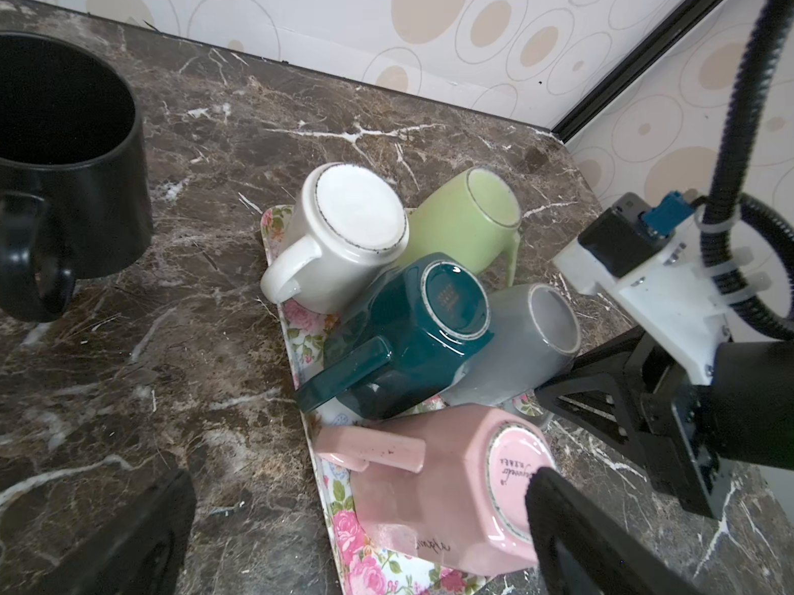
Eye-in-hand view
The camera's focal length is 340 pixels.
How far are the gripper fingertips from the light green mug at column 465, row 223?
21 centimetres
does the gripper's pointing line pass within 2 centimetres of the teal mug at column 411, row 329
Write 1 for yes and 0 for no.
0
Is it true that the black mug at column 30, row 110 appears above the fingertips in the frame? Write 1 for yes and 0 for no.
1
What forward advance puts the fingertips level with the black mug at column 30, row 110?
15 centimetres
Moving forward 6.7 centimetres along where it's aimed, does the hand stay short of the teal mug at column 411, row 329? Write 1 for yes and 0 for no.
1
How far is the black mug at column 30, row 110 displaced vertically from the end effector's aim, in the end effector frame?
9 centimetres up
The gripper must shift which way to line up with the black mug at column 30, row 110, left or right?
Left
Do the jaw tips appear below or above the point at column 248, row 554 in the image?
Above
